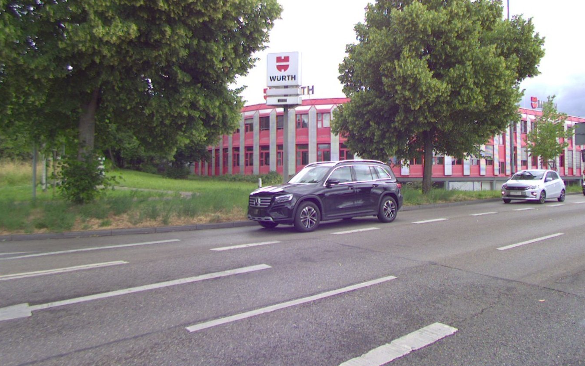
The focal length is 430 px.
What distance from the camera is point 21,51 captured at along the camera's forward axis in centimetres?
996

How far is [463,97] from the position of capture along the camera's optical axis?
16.6 meters

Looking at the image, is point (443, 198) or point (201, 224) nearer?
point (201, 224)

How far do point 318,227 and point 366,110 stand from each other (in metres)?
10.1

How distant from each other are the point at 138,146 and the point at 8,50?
5.59 meters

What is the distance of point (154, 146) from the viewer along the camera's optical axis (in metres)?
14.4

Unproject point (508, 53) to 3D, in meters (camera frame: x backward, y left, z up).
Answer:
(-19.01, -9.84, 5.64)

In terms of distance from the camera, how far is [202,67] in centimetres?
1131

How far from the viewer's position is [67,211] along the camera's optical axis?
34.3ft

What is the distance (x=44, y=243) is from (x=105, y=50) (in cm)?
404

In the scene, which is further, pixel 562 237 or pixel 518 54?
pixel 518 54

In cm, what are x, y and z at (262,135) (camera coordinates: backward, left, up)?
(-4306, 299, 458)

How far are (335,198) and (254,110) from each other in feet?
112

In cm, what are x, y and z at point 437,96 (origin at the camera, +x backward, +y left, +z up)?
(-1687, -581, 333)

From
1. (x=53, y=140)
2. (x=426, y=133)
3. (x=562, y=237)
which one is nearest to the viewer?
(x=562, y=237)

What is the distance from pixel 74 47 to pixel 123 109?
3.24 m

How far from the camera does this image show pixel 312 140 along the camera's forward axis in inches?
1579

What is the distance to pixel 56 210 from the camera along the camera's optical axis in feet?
37.2

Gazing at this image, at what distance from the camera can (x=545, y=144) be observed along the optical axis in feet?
91.7

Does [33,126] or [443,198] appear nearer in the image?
[33,126]

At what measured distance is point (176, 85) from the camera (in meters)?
11.5

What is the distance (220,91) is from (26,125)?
520 cm

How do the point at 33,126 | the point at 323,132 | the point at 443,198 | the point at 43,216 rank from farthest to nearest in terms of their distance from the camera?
the point at 323,132
the point at 443,198
the point at 33,126
the point at 43,216
